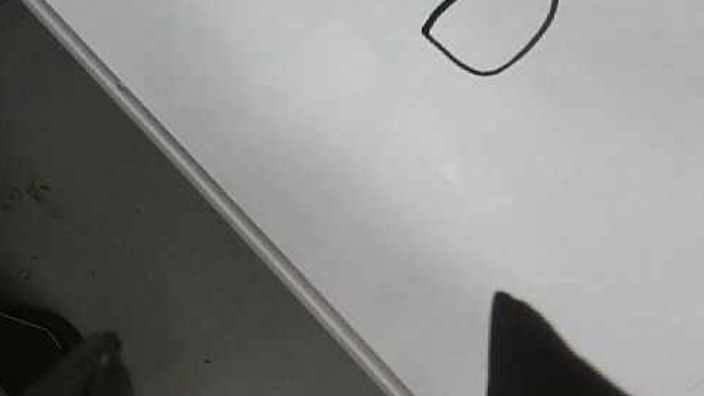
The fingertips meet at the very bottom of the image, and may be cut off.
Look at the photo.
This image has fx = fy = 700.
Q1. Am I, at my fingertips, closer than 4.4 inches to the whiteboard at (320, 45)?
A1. no

